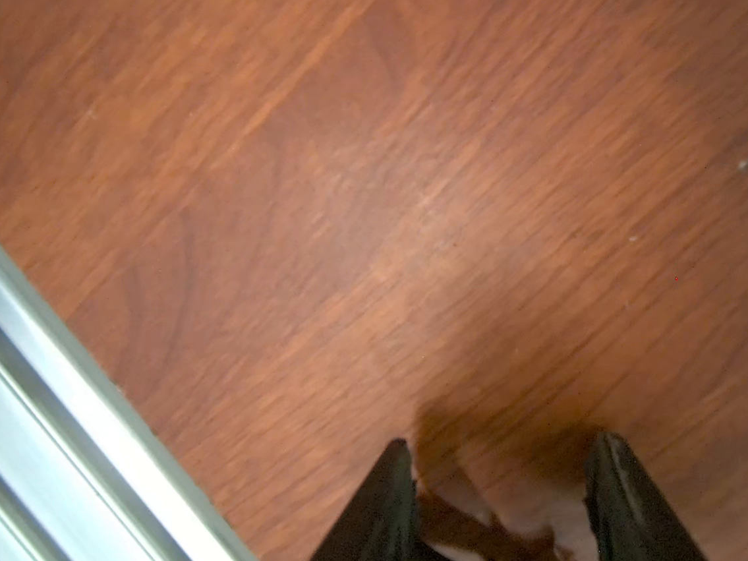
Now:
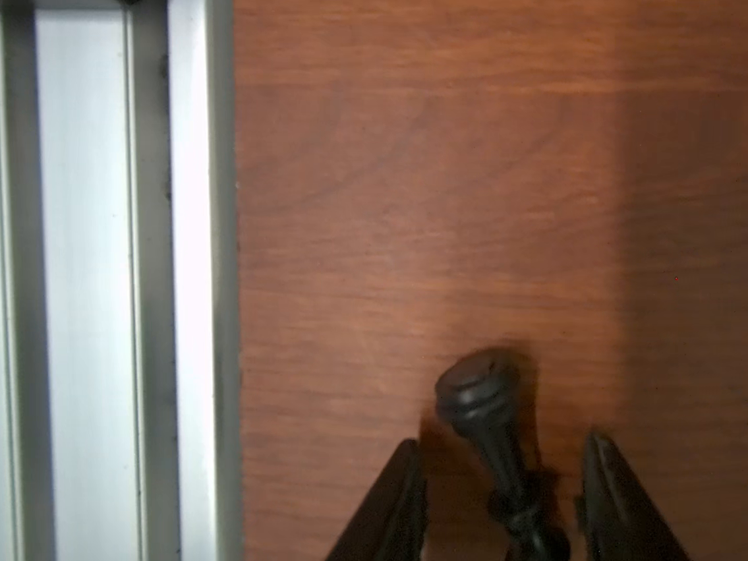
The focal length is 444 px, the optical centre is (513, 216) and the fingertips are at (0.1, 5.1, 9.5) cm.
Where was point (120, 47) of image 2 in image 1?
out of view
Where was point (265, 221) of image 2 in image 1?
[155, 397]
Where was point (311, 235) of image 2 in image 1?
[189, 383]
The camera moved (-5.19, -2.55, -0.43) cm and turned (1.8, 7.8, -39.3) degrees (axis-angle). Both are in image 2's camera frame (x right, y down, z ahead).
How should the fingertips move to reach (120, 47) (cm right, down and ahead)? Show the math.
Same point in image 1: out of view, so can't triangulate
Depth by eye ≈ 9.6 cm
Right of the camera ≈ -8.5 cm
Down from the camera ≈ -3.4 cm
Offset = (right, down, depth) − fingertips = (-8.5, -3.4, 9.6) − (0.1, 5.1, 9.5) = (-8.6, -8.5, 0.1) cm
Between the fingers? no
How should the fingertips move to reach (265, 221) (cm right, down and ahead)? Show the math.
Same point in image 1: (155, 397)
Lens distortion: small
Without the rotation = (155, 397) rotated by (-1.8, -7.8, 39.3) degrees = (-3, 108)
Parallax in x = -3 − 265 = -268 px
Pixels from centre = -3 − 513 = -516 px
Depth = (focal length × move right − pixels from centre × move ahead) ÷ parallax = (444 × (-5.19) − (-516) × (-0.43)) ÷ (-268) = (-2304.36 − 221.88) ÷ (-268) = -2526.24 ÷ (-268) = 9.4 cm
Right of the camera = (x − centre x) × depth ÷ focal length = (265 − 513) × 9.4 ÷ 444 = -5.3 cm
Down from the camera = (y − centre y) × depth ÷ focal length = (221 − 216) × 9.4 ÷ 444 = 0.1 cm
Offset = (right, down, depth) − fingertips = (-5.3, 0.1, 9.4) − (0.1, 5.1, 9.5) = (-5.4, -5.0, -0.1) cm
Between the fingers? no
